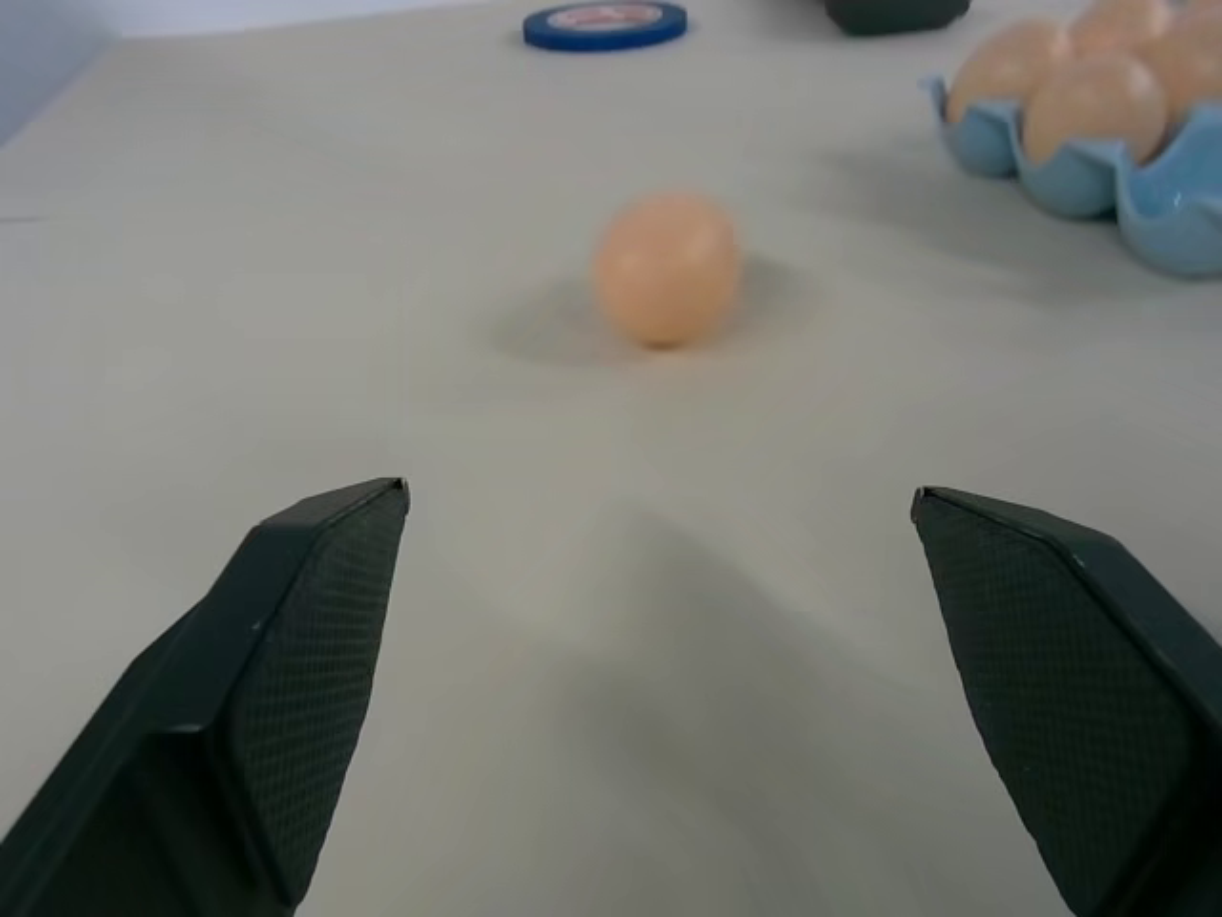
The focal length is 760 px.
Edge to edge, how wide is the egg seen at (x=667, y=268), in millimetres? 41 millimetres.
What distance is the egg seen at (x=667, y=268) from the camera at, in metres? 0.20 metres.
